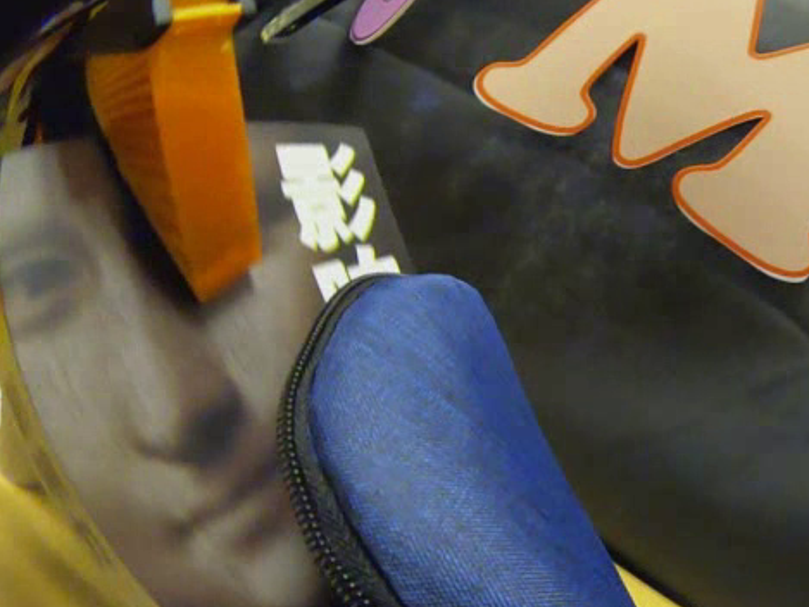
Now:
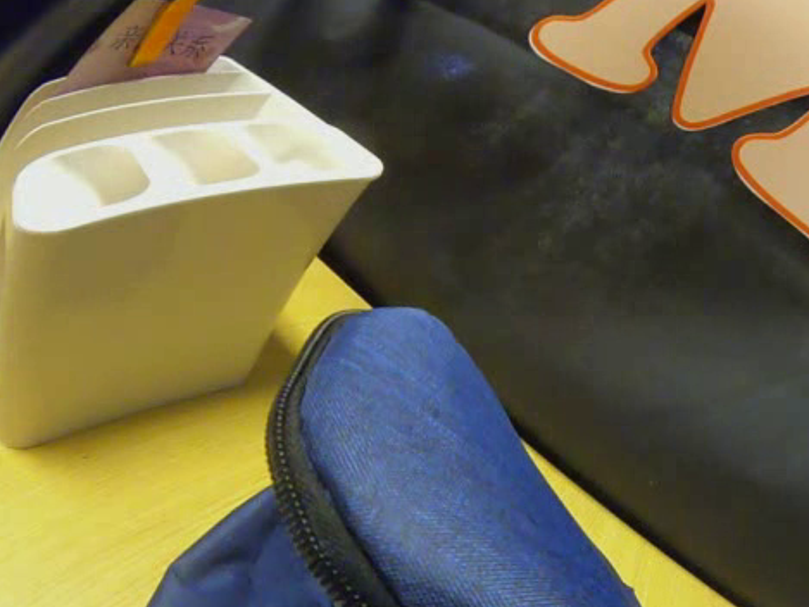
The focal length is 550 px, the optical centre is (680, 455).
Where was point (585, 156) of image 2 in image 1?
[535, 199]
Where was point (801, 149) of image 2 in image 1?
[738, 177]
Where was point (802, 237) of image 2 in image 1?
[747, 264]
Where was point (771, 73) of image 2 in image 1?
[704, 104]
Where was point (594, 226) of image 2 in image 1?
[548, 266]
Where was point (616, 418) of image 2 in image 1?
[583, 449]
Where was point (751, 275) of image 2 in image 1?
[699, 304]
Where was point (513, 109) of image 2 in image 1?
[467, 157]
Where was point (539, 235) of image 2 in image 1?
[498, 277]
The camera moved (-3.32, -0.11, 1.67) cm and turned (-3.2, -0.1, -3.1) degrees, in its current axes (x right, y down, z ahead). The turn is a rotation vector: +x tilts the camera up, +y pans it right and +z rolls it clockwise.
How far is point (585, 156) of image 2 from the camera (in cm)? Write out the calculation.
Match in image 1: (535, 199)
Lens distortion: too large to triangulate
Depth by eye: about 40.7 cm
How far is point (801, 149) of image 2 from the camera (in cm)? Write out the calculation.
Match in image 1: (738, 177)
Lens distortion: too large to triangulate
Depth by eye: about 37.4 cm
